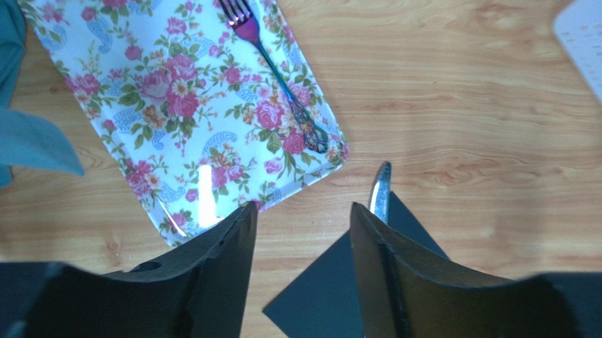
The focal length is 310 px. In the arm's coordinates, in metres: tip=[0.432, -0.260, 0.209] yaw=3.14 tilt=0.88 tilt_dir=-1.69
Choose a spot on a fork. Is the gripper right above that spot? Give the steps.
Fork: at (243, 22)
Going straight down, the gripper lands at: (281, 188)
Offset right in the image ~ -0.042 m
Offset up in the image ~ 0.169 m
Image right, in the arm's axes = (cos(yaw), sin(yaw)) = (cos(3.14), sin(3.14)) = (-1.000, 0.002)
Image up, in the arm's axes = (-sin(yaw), cos(yaw)) = (-0.002, -1.000)
Move = offset right * image right + offset up * image up = -0.042 * (-1.000, 0.002) + 0.169 * (-0.002, -1.000) = (0.042, -0.169) m
New position = tip + move = (0.432, -0.260) + (0.042, -0.169) = (0.474, -0.429) m
Length of the move = sqrt(0.042**2 + (-0.169)**2) = 0.174 m
Lined up (within 0.02 m)? 0.174 >= 0.02, so no
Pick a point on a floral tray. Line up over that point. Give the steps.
Floral tray: at (172, 83)
Going straight down, the gripper lands at: (281, 188)
Offset right in the image ~ -0.114 m
Offset up in the image ~ 0.107 m
Image right, in the arm's axes = (cos(yaw), sin(yaw)) = (cos(3.14), sin(3.14)) = (-1.000, 0.002)
Image up, in the arm's axes = (-sin(yaw), cos(yaw)) = (-0.002, -1.000)
Move = offset right * image right + offset up * image up = -0.114 * (-1.000, 0.002) + 0.107 * (-0.002, -1.000) = (0.114, -0.107) m
New position = tip + move = (0.432, -0.260) + (0.114, -0.107) = (0.546, -0.367) m
Length of the move = sqrt(0.114**2 + (-0.107)**2) = 0.156 m
Lined up before the move (within 0.02 m)? 0.156 >= 0.02, so no
